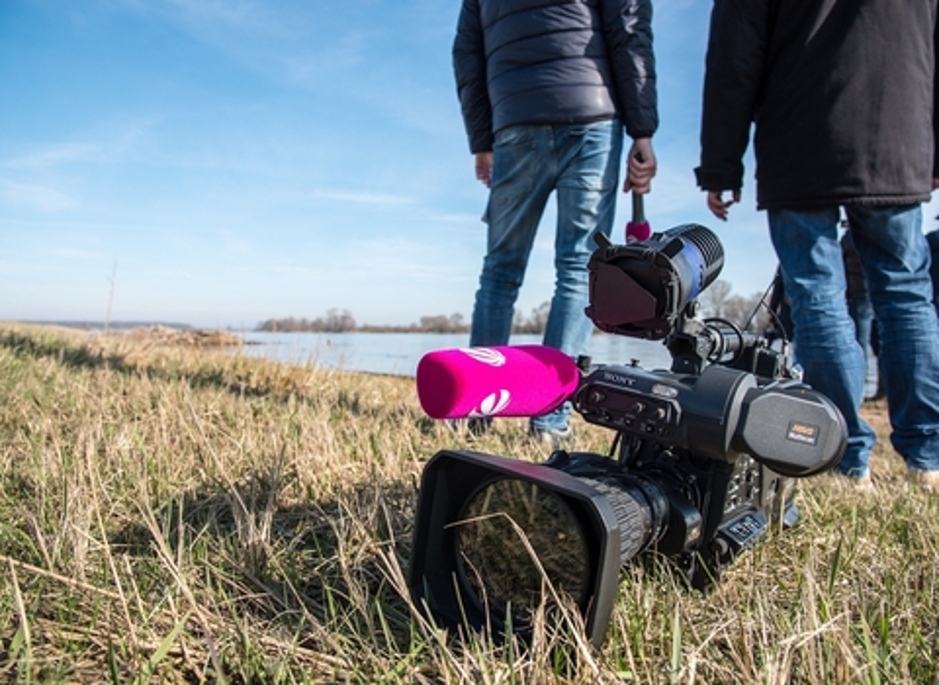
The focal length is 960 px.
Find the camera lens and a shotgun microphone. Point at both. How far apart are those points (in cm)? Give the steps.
Camera lens: at (521, 548), depth ≈ 76.2 cm
Shotgun microphone: at (495, 380), depth ≈ 69.5 cm
Offset in the image plane ≈ 13.7 cm
Depth offset = 76.2 − 69.5 = 6.7 cm
Distance = √(offset in the image plane² + depth offset²) = √(13.7² + 6.7²) = 15.3 cm
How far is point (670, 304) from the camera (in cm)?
77.8
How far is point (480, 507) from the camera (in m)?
0.776
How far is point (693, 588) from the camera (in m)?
0.856
